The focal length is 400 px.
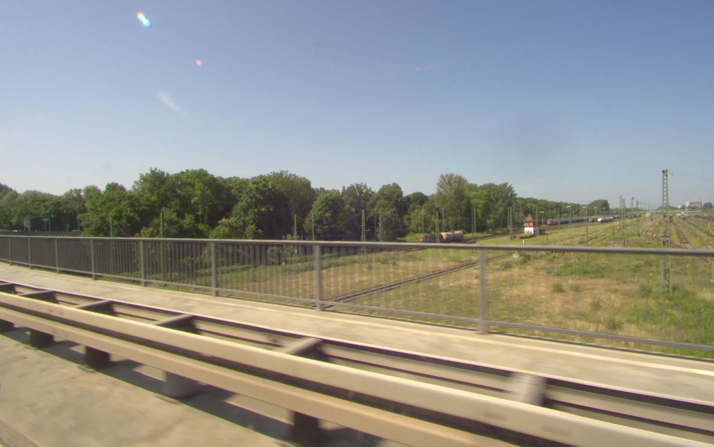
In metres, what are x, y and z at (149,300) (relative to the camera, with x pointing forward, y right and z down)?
(6.83, -3.57, 1.27)

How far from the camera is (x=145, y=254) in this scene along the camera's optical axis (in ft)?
27.4

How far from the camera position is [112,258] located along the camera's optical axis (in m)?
9.13

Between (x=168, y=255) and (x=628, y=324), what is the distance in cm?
3920

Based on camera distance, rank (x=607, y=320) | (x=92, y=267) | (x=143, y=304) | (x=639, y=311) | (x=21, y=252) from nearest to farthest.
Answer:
(x=143, y=304)
(x=92, y=267)
(x=21, y=252)
(x=607, y=320)
(x=639, y=311)

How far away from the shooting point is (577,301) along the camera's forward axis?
1765 inches

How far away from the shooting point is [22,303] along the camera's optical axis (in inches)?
158

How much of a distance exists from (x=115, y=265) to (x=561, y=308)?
42.1 m

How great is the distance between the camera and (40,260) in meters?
12.1

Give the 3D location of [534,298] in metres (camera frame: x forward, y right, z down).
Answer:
(47.02, 20.78, 8.43)

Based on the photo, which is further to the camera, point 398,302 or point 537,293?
point 537,293

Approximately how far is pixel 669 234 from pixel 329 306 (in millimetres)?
39695

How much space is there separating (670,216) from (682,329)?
18.8m

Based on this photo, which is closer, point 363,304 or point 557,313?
point 557,313

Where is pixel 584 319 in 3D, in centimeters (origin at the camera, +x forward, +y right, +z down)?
(3784, 2142, 867)

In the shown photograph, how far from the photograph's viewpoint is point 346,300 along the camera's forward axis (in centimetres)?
4756

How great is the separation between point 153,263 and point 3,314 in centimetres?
373

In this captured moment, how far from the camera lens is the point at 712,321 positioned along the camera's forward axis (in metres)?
34.0

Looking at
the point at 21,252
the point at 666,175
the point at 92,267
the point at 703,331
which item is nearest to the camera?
the point at 92,267

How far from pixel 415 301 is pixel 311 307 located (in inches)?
474

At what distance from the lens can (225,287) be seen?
22.5 ft

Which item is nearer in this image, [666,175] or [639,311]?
[639,311]

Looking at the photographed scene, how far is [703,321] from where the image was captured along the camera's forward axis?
3360cm
